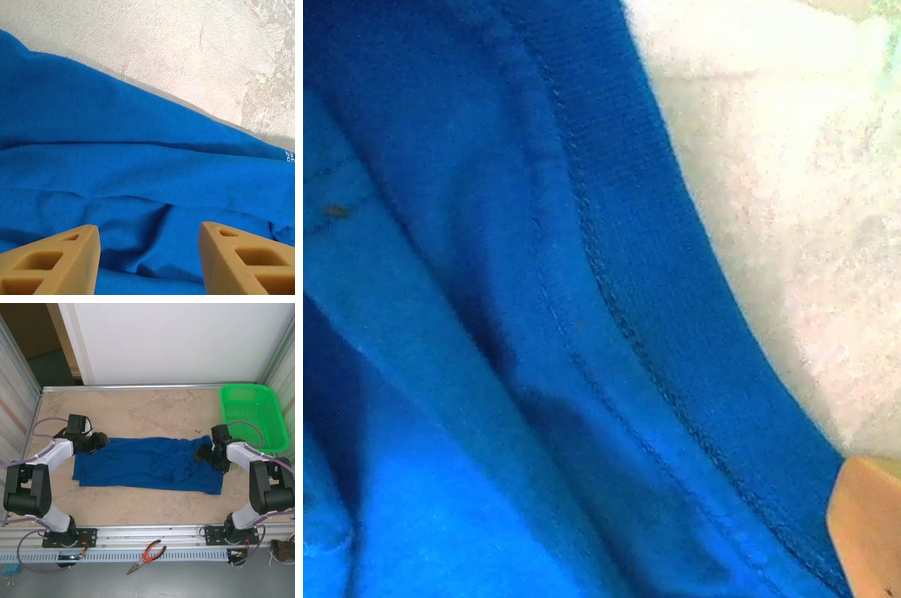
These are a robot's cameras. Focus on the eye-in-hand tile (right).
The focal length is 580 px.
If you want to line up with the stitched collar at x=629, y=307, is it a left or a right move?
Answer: right
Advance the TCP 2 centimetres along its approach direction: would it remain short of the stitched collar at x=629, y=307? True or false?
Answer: false
